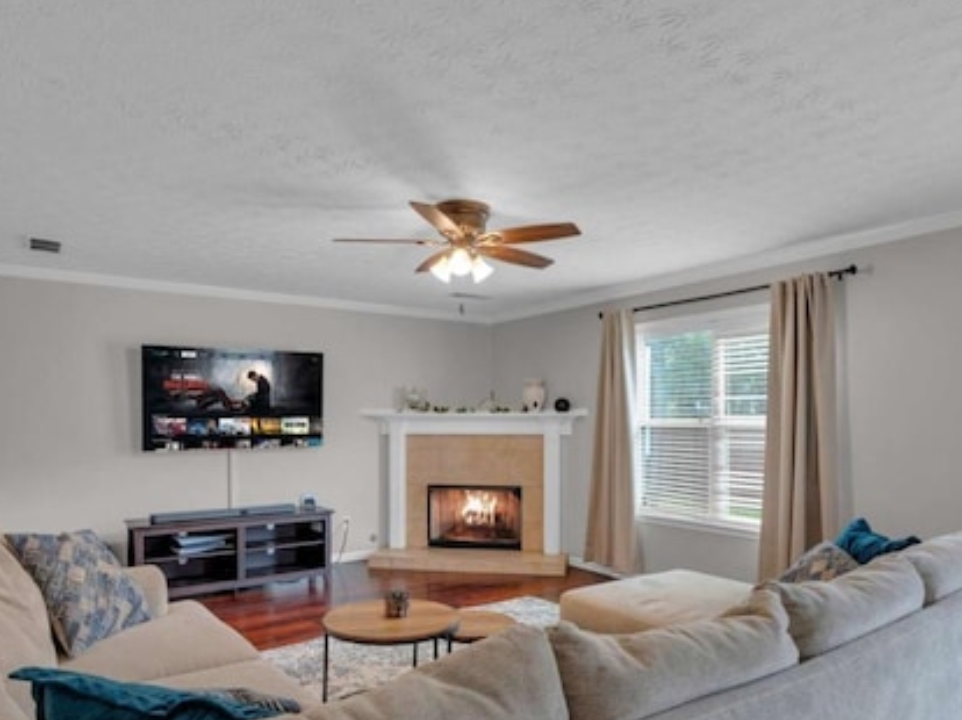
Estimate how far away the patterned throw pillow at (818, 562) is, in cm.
264.5
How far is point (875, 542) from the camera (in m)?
2.639
